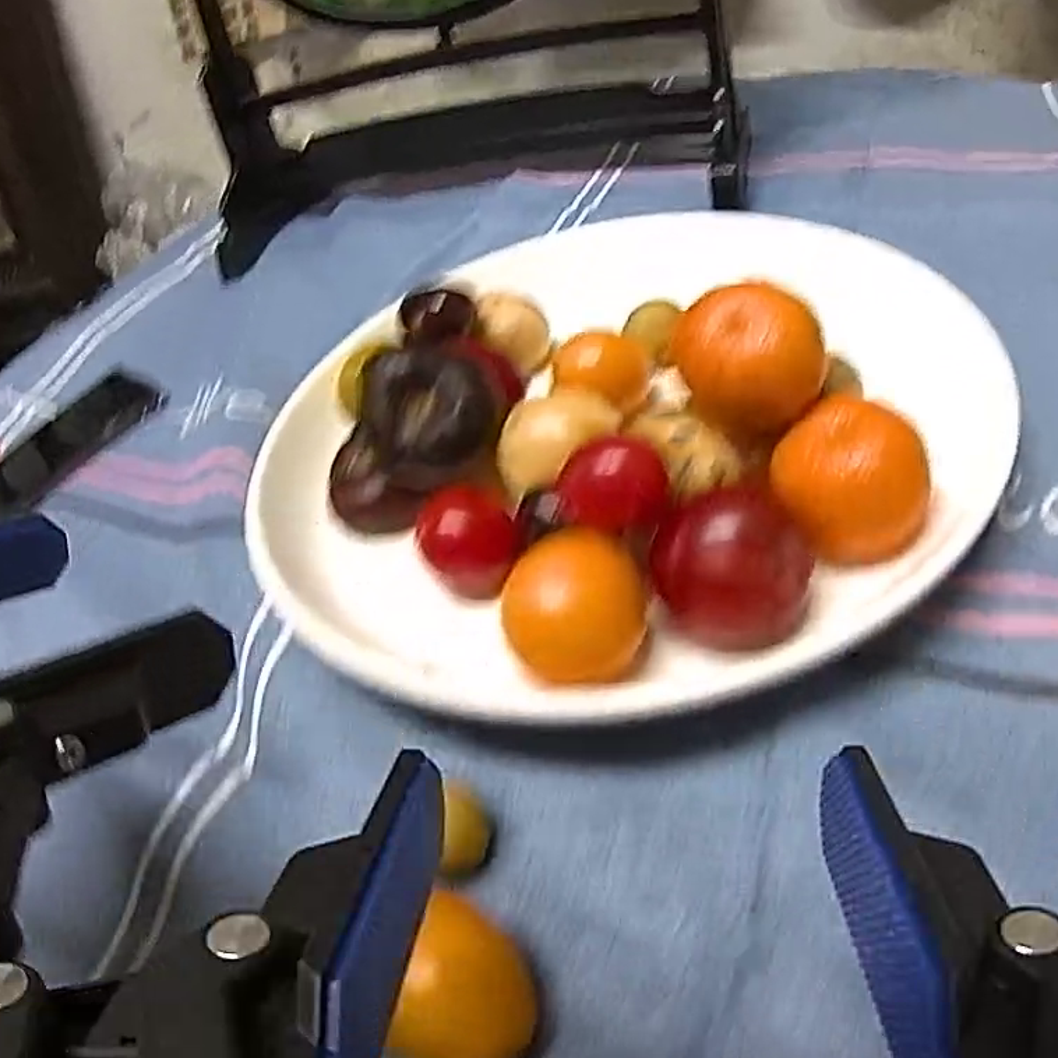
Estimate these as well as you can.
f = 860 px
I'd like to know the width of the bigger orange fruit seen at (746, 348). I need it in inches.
1.6in
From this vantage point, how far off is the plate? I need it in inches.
11.1in
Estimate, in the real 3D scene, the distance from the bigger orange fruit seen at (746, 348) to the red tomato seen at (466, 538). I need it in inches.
3.7in
